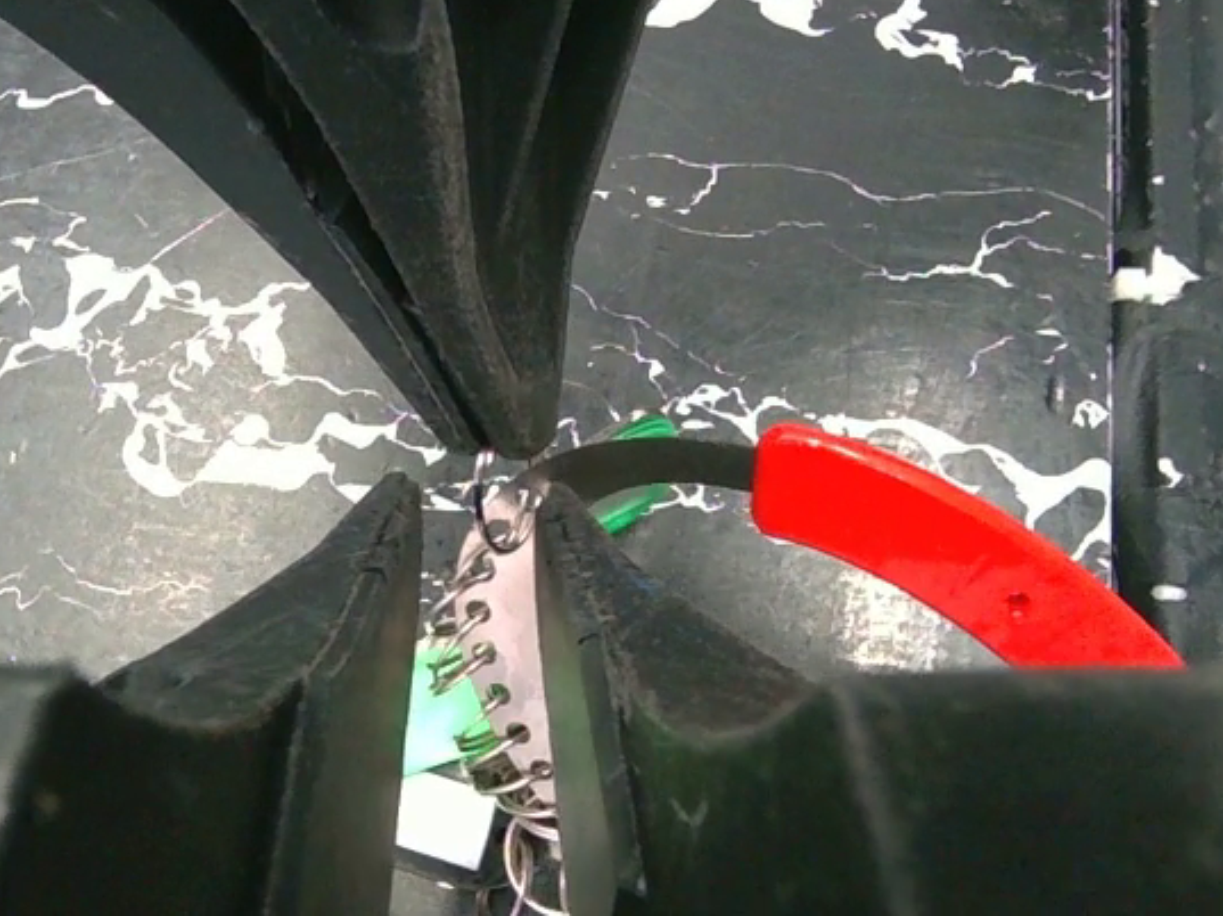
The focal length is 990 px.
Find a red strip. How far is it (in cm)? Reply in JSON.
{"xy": [846, 500], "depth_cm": 14.1}
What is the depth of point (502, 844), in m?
0.190
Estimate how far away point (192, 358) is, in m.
0.240
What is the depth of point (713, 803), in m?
0.045
